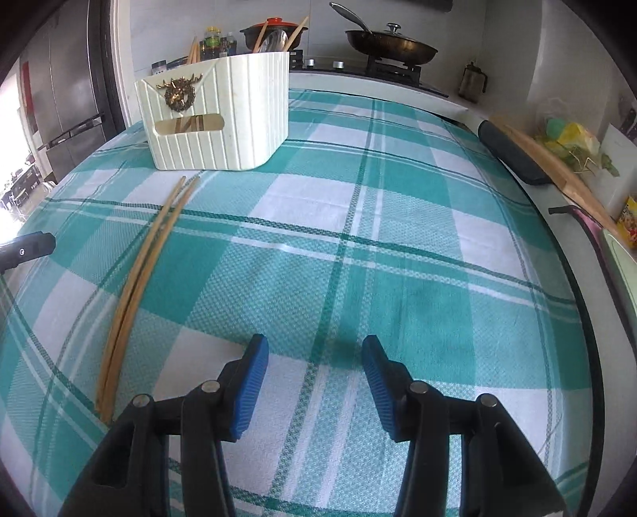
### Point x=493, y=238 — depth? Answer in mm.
192 millimeters

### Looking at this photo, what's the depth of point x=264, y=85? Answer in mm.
176 millimeters

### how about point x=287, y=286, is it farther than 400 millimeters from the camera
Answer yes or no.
no

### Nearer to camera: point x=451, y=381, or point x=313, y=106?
point x=451, y=381

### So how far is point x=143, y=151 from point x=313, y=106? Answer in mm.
330 millimeters

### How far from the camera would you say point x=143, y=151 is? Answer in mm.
291 millimeters

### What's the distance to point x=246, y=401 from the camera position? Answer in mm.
77 millimeters

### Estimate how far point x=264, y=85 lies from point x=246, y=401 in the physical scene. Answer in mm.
246 millimeters

